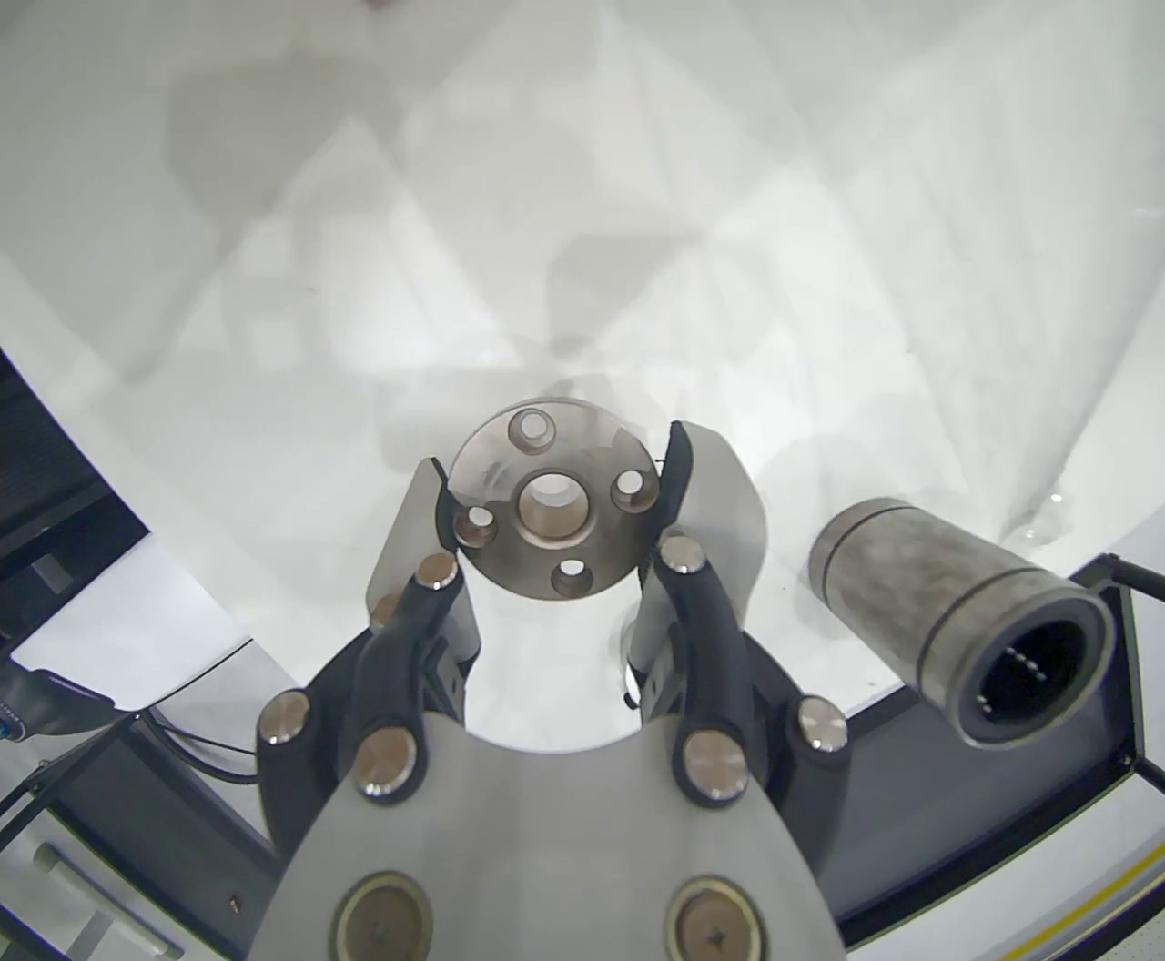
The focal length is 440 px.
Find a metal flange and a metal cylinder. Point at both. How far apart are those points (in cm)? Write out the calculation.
Metal flange: at (553, 521), depth ≈ 11.1 cm
Metal cylinder: at (948, 609), depth ≈ 11.2 cm
Offset across the image ≈ 11.1 cm
Depth offset = 11.2 - 11.1 = 0.1 cm
Total distance = sqrt(offset across the image^2 + depth offset^2) = sqrt(11.1^2 + 0.1^2) = 11.1 cm
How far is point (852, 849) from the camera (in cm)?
49.2
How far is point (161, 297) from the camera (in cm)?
14.2
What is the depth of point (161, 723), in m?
0.838
